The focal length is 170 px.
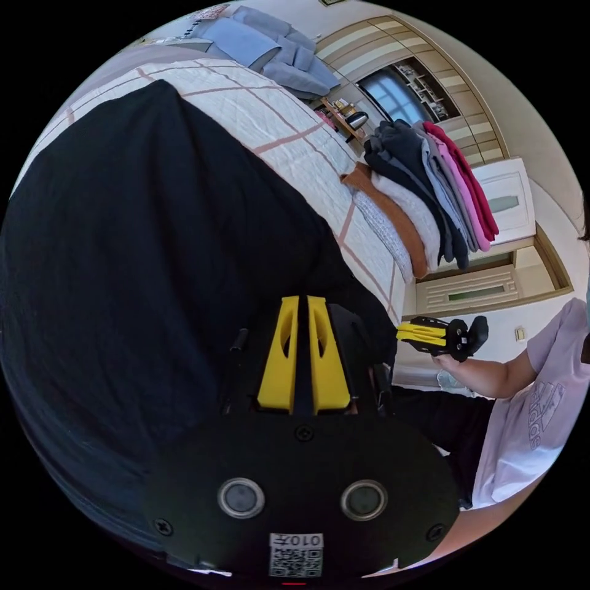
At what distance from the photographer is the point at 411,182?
0.257m

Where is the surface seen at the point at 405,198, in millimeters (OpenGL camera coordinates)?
(235, 221, -288)

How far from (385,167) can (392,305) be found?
0.317 meters

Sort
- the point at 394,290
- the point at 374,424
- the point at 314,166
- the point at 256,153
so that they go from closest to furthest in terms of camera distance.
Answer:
the point at 374,424, the point at 256,153, the point at 314,166, the point at 394,290

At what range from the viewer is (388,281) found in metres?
0.393

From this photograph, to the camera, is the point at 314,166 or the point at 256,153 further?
the point at 314,166

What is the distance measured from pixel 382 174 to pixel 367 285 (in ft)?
0.793

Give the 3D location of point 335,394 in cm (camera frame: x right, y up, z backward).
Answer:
(1.6, -3.9, -6.5)

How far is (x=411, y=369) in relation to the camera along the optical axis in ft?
3.953

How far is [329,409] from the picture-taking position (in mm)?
61

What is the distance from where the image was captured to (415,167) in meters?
0.223

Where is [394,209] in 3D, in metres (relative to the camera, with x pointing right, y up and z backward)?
(0.226, 0.211, -0.329)

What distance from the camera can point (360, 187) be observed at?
0.318m

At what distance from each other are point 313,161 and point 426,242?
334mm

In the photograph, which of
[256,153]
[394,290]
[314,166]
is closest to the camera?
[256,153]

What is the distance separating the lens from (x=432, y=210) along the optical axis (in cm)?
28.2

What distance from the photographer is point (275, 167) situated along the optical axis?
0.215 m

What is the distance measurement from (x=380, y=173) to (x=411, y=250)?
0.741 ft

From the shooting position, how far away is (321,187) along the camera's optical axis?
0.924 feet

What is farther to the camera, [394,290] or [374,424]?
[394,290]

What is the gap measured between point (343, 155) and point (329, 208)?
29.3 cm

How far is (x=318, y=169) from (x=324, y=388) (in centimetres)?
37.3
